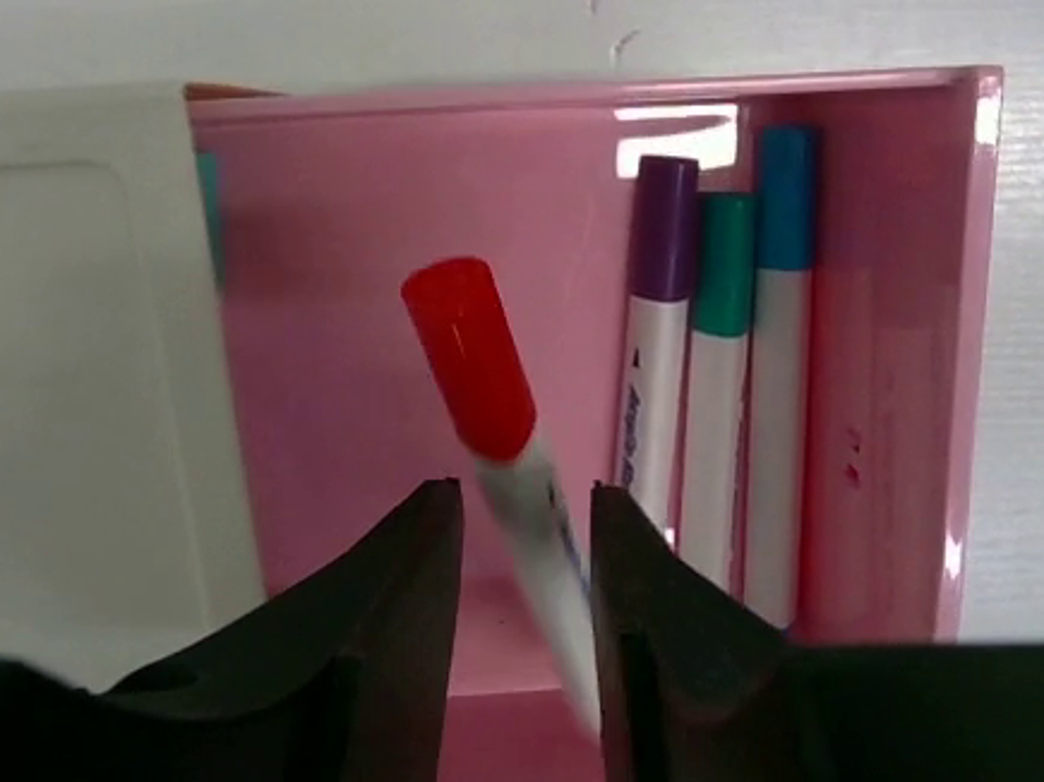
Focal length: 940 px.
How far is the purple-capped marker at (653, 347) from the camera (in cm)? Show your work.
True size ≈ 1.3 cm
Edge pixels: (626, 345), (684, 350)
Size in the image = √((684 − 626)² + (350 − 345)²) = 58 px
Depth = focal length × true size / size in the image = 940 × 1.3 / 58 = 21.1 cm
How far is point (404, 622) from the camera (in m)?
0.096
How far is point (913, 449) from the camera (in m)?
0.161
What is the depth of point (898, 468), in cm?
16.9
